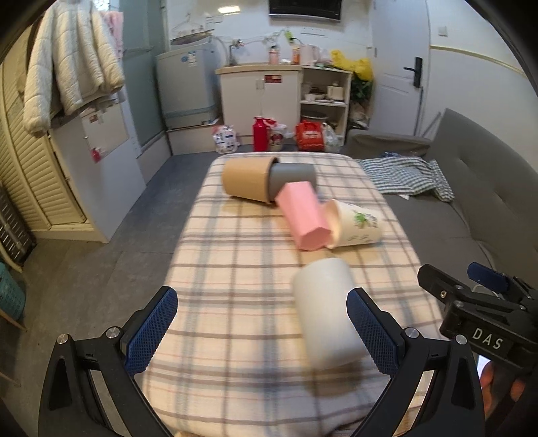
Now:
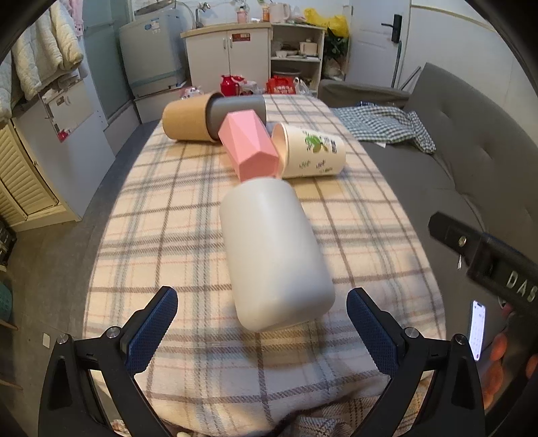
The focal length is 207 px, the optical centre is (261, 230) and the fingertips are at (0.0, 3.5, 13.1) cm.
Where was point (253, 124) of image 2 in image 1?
[311, 199]
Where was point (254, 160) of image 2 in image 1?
[314, 233]
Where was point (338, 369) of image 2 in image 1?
[370, 396]
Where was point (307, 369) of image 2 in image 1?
[349, 396]
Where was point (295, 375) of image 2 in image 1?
[340, 401]
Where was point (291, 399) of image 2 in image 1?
[337, 417]
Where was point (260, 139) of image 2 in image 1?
[318, 214]
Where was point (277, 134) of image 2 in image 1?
[330, 209]
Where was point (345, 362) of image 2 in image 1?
[375, 390]
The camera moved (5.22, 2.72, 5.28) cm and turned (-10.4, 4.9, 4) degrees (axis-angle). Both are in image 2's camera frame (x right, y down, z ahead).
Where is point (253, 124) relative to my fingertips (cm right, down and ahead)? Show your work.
Same point in image 1: (311, 199)
Lens distortion: small
Corrected for the turn = (311, 199) rotated by (10.4, -4.9, -4) degrees = (291, 157)
Disparity in x = 291 − 253 = 38 px
Pixels from centre = 291 − 261 = 30 px
Depth = (focal length × move right − pixels from centre × move ahead) / disparity = (207 × 5.22 − 30 × 5.28) / 38 = (1080.54 − 158.4) / 38 = 922.14 / 38 = 24.3 cm
Right of the camera ≈ -1.0 cm
Down from the camera ≈ -13.6 cm
From the fingertips = (right, down, depth) − fingertips = (-1.0, -13.6, 24.3) − (0.0, 3.5, 13.1) = (-1.0, -17.1, 11.2) cm
If I closed now, would that point be between the fingertips? no
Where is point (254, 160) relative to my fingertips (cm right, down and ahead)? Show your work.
Same point in image 1: (314, 233)
Lens distortion: small
Corrected for the turn = (314, 233) rotated by (10.4, -4.9, -4) degrees = (295, 192)
Disparity in x = 295 − 254 = 41 px
Pixels from centre = 295 − 261 = 34 px
Depth = (focal length × move right − pixels from centre × move ahead) / disparity = (207 × 5.22 − 34 × 5.28) / 41 = (1080.54 − 179.52) / 41 = 901.02 / 41 = 22.0 cm
Right of the camera ≈ -0.7 cm
Down from the camera ≈ -7.7 cm
From the fingertips = (right, down, depth) − fingertips = (-0.7, -7.7, 22.0) − (0.0, 3.5, 13.1) = (-0.7, -11.2, 8.9) cm
If I closed now, would that point be between the fingertips? no
